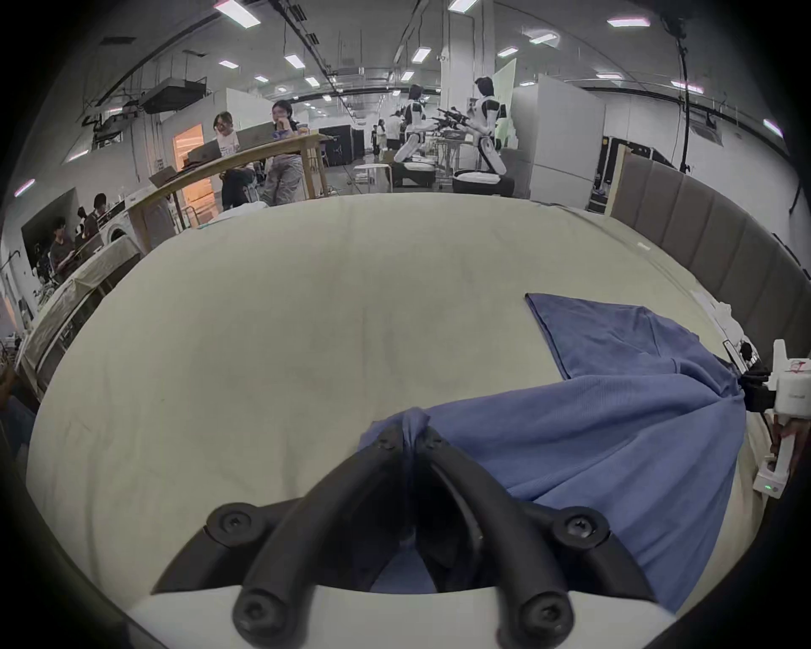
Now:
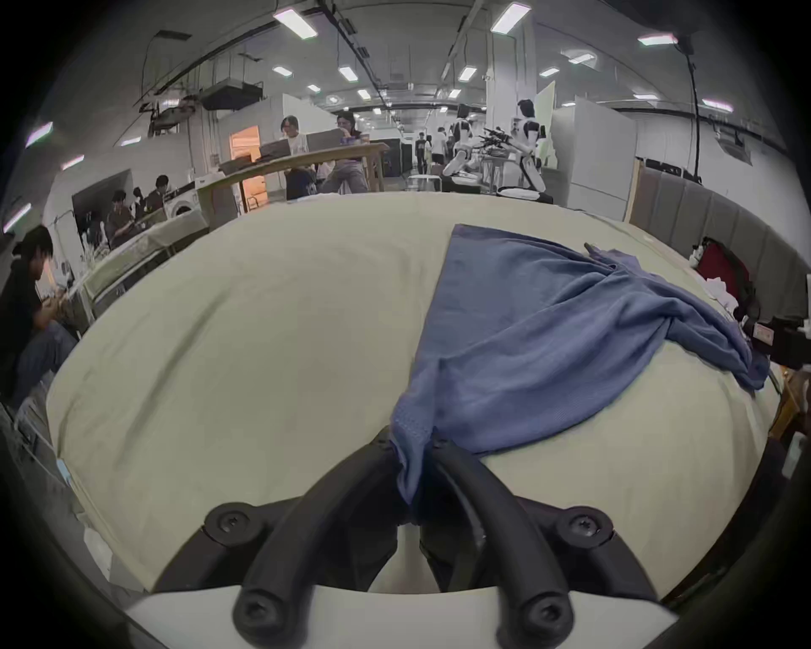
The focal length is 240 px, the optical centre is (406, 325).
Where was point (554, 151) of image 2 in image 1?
[515, 131]
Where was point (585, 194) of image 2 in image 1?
[550, 176]
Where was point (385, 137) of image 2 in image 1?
[336, 124]
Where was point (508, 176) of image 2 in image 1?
[464, 159]
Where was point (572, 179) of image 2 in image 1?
[535, 160]
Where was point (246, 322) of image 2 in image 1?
out of view
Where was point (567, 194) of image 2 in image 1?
[530, 176]
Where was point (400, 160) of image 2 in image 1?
[351, 147]
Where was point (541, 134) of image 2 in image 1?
[501, 114]
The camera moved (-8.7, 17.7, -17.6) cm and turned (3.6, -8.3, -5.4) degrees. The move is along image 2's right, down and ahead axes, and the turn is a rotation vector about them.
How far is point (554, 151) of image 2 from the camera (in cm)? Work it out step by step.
Same point in image 1: (515, 131)
Lens distortion: too large to triangulate
Depth by eye ≈ 240.5 cm
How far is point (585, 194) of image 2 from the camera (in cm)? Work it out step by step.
Same point in image 1: (550, 176)
Lens distortion: too large to triangulate
Depth by eye ≈ 222.2 cm
